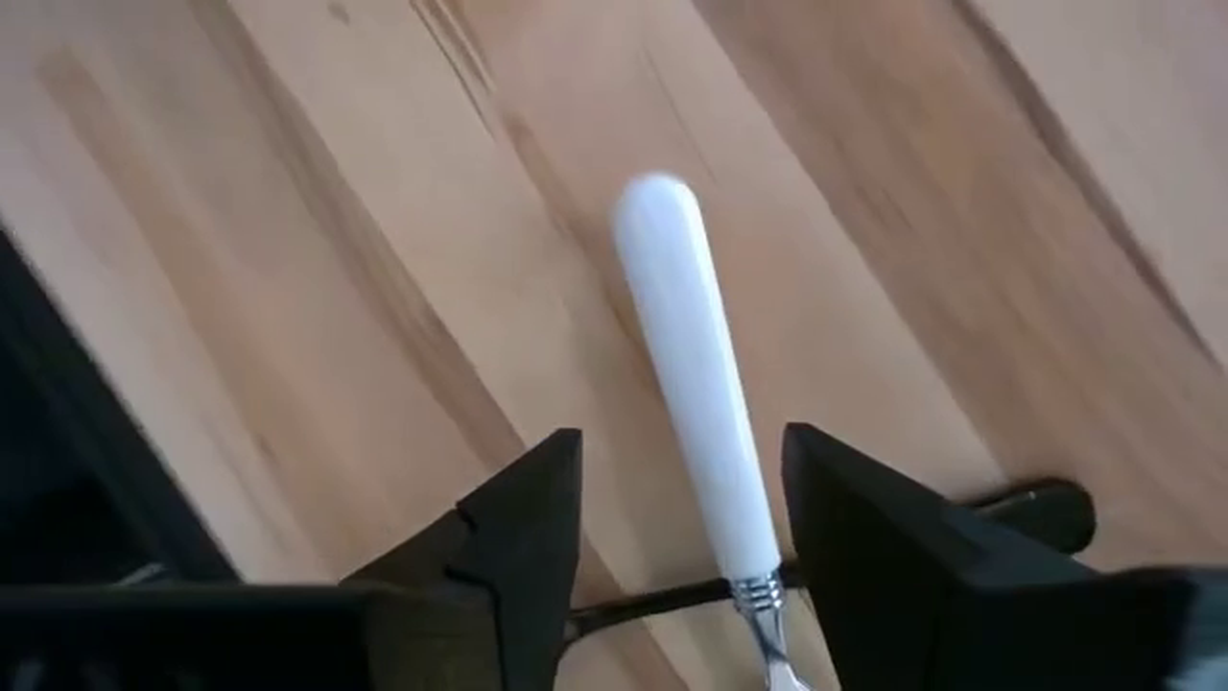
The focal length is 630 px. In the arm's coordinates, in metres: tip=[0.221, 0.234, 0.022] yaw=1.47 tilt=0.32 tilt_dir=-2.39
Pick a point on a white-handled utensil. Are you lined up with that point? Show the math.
White-handled utensil: pixel (685, 413)
Going straight down, the gripper lands at: (701, 421)
Offset right in the picture ≈ -0.003 m
Offset up in the picture ≈ 0.002 m
Picture right, in the arm's axes = (cos(yaw), sin(yaw)) = (cos(1.47), sin(1.47)) = (0.101, 0.995)
Picture up, in the arm's axes = (-sin(yaw), cos(yaw)) = (-0.995, 0.101)
Move = offset right × picture right + offset up × picture up = -0.003 × (0.101, 0.995) + 0.002 × (-0.995, 0.101) = (-0.002, -0.003) m
Target = tip + move = (0.221, 0.234) + (-0.002, -0.003) = (0.219, 0.231) m
Length of the move = √((-0.002)² + (-0.003)²) = 0.004 m
Lined up (within 0.02 m)? 0.004 < 0.02, so yes
